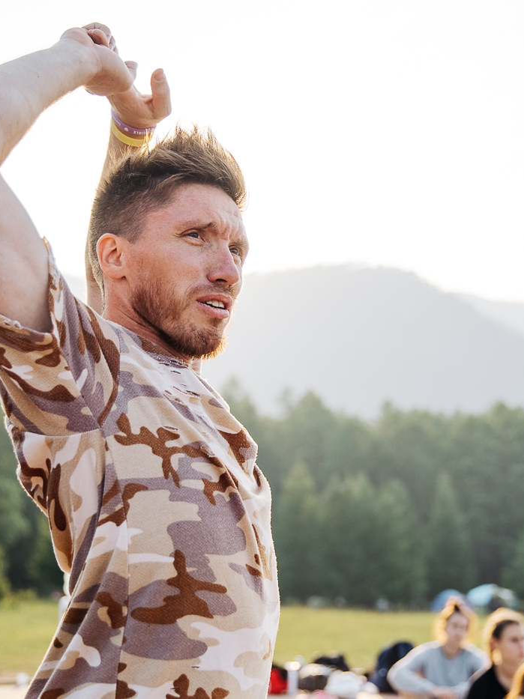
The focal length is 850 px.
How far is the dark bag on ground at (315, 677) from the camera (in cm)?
781.2
